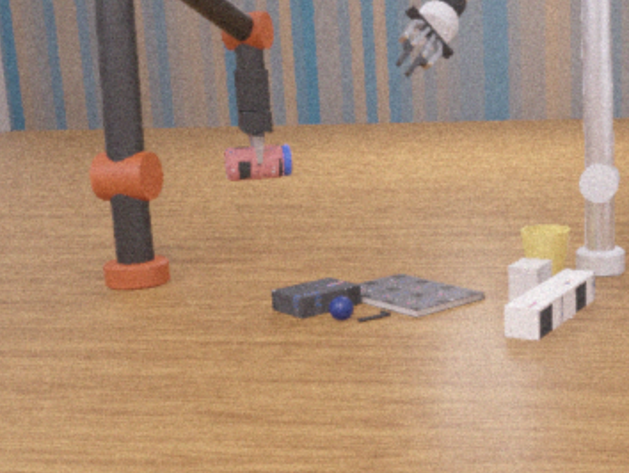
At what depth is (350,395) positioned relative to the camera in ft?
3.03

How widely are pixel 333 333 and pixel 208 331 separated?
15.5cm

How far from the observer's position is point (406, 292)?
126.6cm

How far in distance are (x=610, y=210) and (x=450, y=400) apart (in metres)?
0.54

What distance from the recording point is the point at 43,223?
209.9 centimetres

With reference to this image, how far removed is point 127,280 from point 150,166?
166 mm

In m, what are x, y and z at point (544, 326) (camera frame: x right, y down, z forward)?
(0.259, 0.102, 1.057)

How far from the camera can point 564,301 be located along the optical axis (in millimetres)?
1104

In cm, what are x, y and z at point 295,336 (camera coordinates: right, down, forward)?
(-2.1, 11.8, 113.5)

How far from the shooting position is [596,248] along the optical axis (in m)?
1.32

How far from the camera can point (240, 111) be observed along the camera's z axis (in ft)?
6.08

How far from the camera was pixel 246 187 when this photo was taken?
98.07 inches

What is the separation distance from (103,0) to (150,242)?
34.5cm

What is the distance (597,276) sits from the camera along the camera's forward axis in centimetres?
131.0
